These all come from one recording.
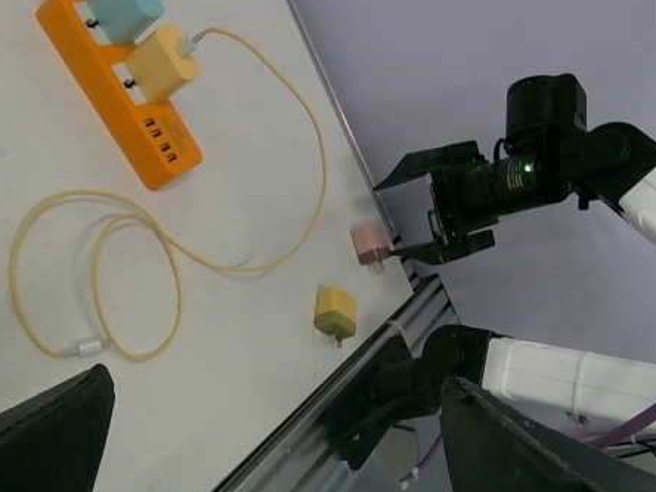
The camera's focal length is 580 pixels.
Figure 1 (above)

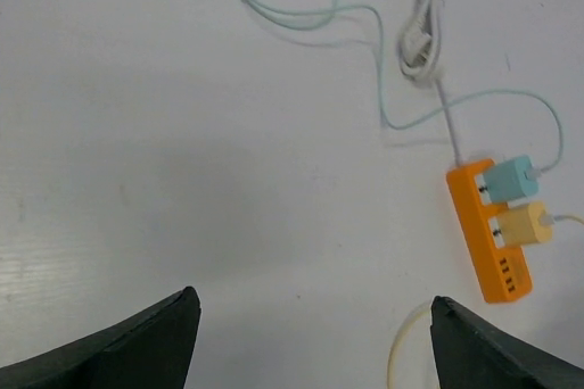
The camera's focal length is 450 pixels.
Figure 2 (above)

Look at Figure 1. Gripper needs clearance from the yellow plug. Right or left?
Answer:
right
